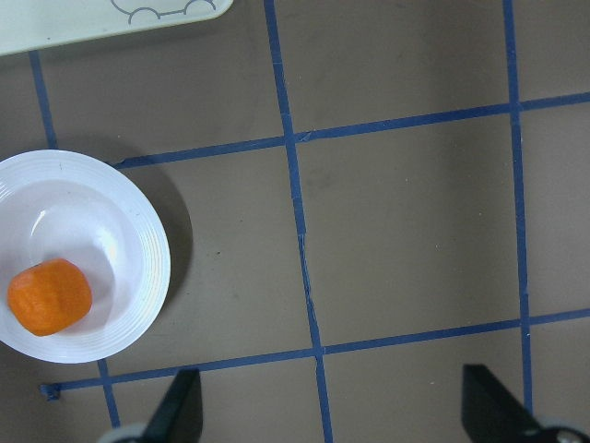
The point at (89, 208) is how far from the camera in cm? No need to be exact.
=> 45
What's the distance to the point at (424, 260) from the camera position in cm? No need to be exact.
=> 48
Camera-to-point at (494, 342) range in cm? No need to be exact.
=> 50
